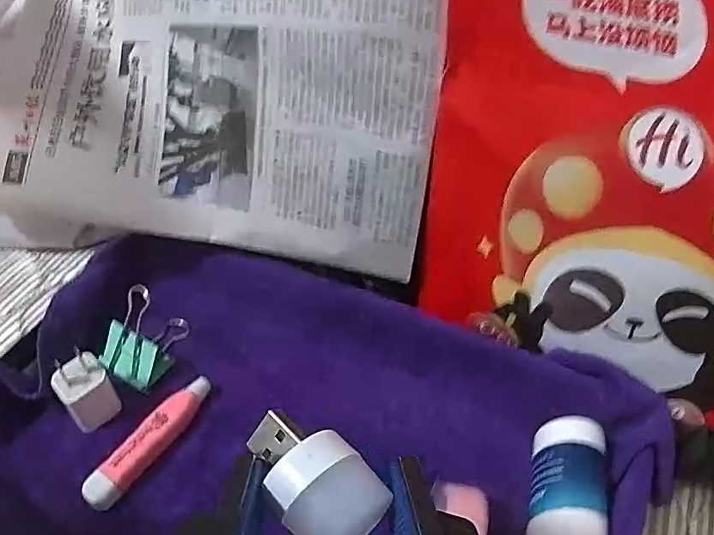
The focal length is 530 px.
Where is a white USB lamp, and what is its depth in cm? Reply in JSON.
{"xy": [326, 487], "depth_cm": 10.5}
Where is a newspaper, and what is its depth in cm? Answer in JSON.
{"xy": [228, 96], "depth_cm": 25.8}
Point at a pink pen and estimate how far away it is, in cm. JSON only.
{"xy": [143, 445], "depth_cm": 24.5}
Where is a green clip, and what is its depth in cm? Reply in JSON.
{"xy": [136, 355], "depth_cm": 28.1}
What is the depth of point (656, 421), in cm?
21.2
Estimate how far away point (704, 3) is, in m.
0.127
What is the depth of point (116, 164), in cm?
28.3
